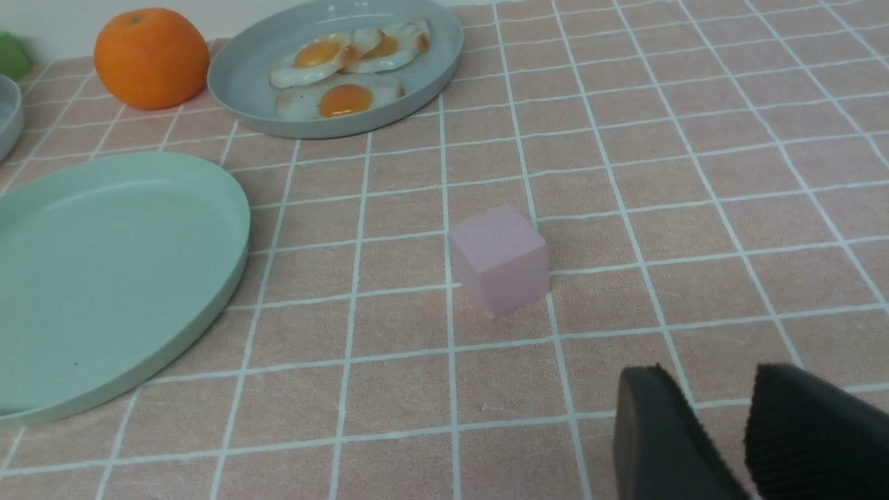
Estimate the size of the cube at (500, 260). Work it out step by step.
True span ≈ 4.7 cm
Edges: (481, 214), (521, 307)
Apparent span = sqrt((521 - 481)^2 + (307 - 214)^2) = 101 px
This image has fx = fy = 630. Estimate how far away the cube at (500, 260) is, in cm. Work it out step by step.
Distance = focal length * true span / apparent span = 630 * 4.7 / 101 = 29.3 cm
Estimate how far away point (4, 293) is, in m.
0.34
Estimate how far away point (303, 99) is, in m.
0.44
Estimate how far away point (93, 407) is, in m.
0.28
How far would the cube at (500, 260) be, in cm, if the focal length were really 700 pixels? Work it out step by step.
Distance = focal length * true span / apparent span = 700 * 4.7 / 101 = 32.6 cm
